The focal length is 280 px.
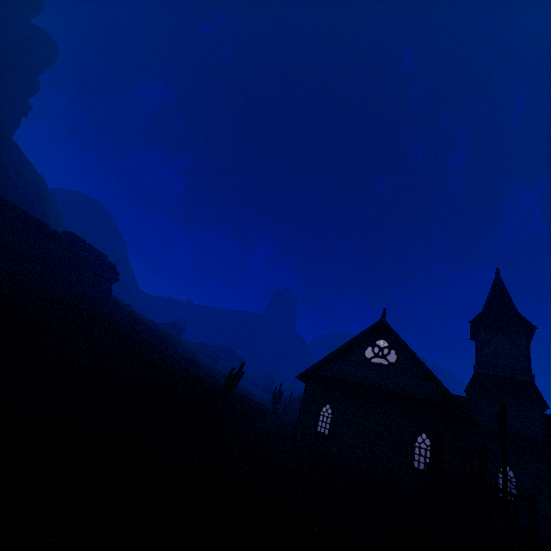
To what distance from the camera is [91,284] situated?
1335 inches

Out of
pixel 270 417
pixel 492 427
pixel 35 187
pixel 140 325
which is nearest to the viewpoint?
pixel 492 427

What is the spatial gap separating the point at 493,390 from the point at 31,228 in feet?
145

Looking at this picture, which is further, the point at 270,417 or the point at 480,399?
the point at 270,417

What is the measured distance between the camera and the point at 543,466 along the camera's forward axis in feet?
55.2

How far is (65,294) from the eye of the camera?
23828mm

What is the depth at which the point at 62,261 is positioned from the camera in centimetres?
3084

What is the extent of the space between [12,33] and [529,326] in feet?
307

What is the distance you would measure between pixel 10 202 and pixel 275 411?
38.2 metres

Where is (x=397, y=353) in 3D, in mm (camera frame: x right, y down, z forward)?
(8250, 5276, 18656)

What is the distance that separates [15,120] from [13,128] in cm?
157

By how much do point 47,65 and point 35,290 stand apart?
69.1 m

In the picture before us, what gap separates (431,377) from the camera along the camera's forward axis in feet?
55.0

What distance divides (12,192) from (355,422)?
58.3m

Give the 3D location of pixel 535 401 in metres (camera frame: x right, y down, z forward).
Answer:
(17.34, 8.40, 18.34)

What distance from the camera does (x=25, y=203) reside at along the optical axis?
150 ft

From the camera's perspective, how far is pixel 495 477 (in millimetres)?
17562

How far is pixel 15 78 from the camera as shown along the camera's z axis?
52.5 metres

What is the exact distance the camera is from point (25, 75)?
5397 centimetres

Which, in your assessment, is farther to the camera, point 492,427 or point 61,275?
point 61,275

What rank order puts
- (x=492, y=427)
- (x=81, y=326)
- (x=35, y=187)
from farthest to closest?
(x=35, y=187), (x=492, y=427), (x=81, y=326)

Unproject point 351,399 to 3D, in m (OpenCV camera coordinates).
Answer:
(5.17, 8.45, 18.70)

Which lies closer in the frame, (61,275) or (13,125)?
(61,275)
